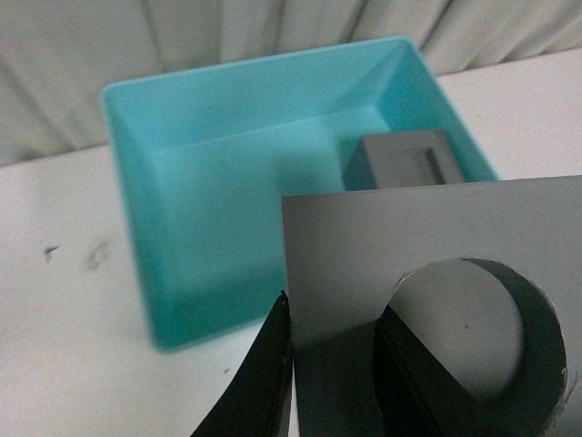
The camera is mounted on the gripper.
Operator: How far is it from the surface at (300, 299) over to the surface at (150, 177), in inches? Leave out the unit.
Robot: 13.2
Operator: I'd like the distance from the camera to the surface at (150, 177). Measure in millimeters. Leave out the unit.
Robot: 380
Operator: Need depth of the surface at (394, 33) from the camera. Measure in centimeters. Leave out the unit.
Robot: 38.2
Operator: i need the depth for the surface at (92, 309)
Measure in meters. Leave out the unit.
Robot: 0.334
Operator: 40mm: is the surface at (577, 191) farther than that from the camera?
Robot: Yes
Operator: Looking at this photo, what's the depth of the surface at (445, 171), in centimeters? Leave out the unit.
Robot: 34.3
